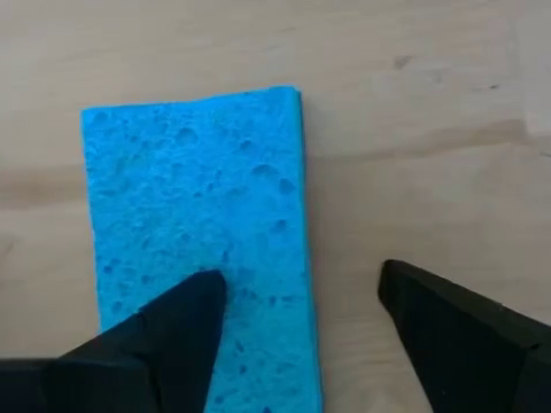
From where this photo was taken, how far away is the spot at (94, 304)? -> around 10.5 centimetres
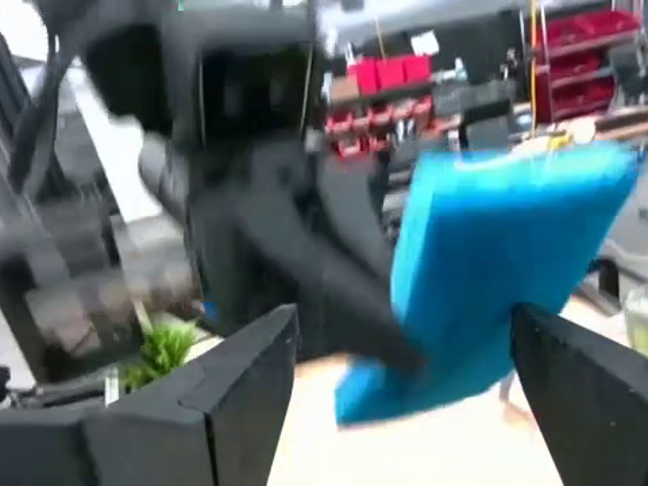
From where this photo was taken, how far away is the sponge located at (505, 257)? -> around 9.2 centimetres
